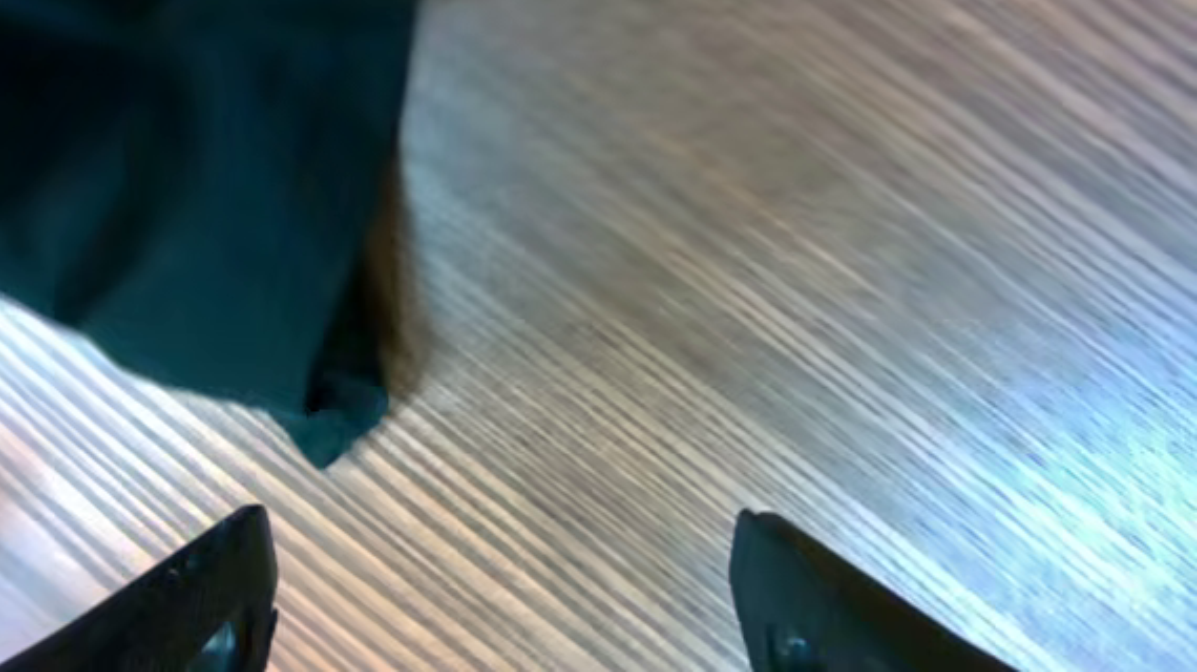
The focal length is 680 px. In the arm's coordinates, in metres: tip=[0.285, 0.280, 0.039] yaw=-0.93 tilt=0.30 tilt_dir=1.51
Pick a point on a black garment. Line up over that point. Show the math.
Black garment: at (131, 72)
Spot straight below the gripper: (574, 403)
Offset right in the image ≈ -0.101 m
Offset up in the image ≈ 0.068 m
Image right, in the arm's axes = (cos(yaw), sin(yaw)) = (cos(-0.93), sin(-0.93)) = (0.598, -0.802)
Image up, in the arm's axes = (-sin(yaw), cos(yaw)) = (0.802, 0.598)
Move = offset right · image right + offset up · image up = -0.101 · (0.598, -0.802) + 0.068 · (0.802, 0.598) = (-0.006, 0.122) m
New position = tip + move = (0.285, 0.280) + (-0.006, 0.122) = (0.279, 0.402) m
Length of the move = √((-0.006)² + 0.122²) = 0.122 m
Lined up before moving (within 0.02 m)? 0.122 ≥ 0.02, so no
